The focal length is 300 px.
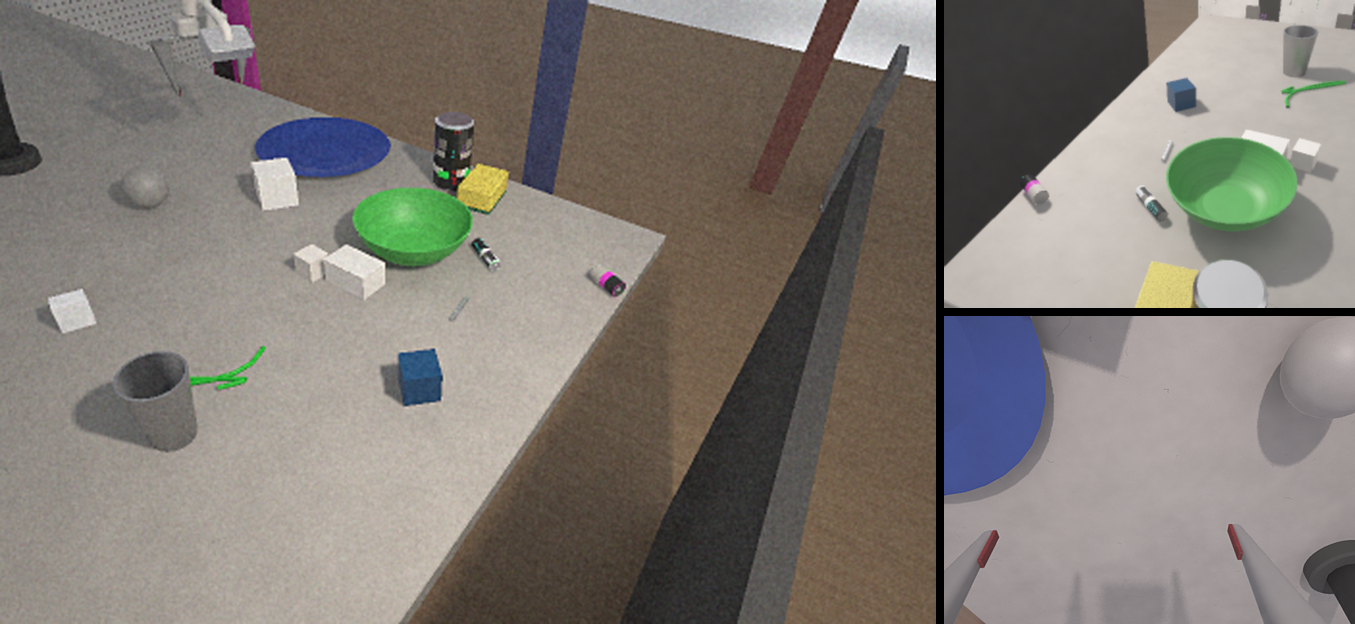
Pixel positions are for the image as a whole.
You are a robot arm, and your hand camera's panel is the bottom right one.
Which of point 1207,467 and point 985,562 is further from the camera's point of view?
point 1207,467

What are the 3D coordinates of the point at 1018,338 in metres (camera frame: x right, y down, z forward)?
(-0.088, -0.089, 0.206)

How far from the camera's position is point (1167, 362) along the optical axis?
0.236 metres

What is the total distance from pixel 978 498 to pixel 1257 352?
29.0 cm

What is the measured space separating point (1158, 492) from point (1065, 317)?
0.586 feet

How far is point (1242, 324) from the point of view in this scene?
22.2 centimetres

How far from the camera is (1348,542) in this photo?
37.3 centimetres

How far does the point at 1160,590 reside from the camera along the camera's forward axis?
421 mm

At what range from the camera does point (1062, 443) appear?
274 mm

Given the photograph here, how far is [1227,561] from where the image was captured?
1.278ft

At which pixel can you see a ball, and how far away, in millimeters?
(1322, 370), 187 millimeters

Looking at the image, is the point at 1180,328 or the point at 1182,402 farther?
the point at 1182,402

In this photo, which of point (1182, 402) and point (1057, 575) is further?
point (1057, 575)

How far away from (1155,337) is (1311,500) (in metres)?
0.243

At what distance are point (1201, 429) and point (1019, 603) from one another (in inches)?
13.75

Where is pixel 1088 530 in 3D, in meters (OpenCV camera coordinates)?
(-0.069, 0.067, 0.342)

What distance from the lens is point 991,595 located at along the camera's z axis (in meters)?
0.408

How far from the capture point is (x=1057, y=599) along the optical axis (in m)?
0.421
